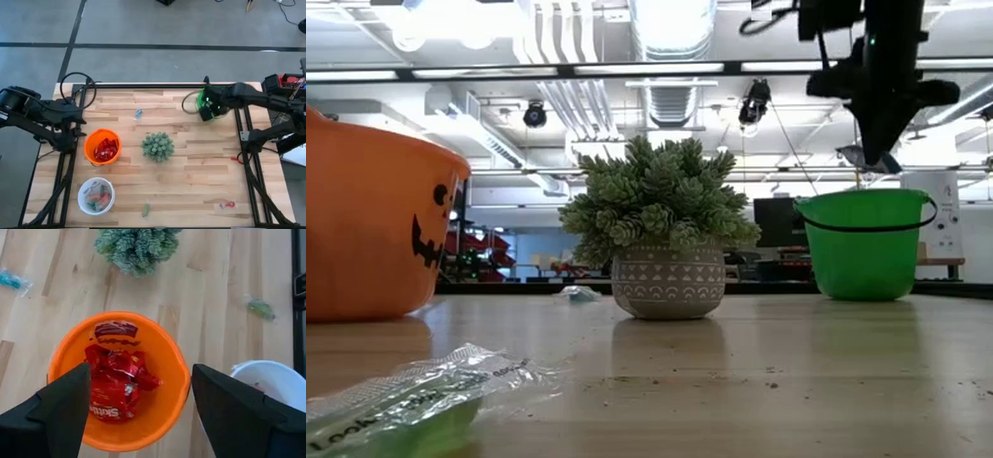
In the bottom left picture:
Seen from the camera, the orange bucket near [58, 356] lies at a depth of 0.293 m.
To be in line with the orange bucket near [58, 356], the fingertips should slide 0.085 m to the left.
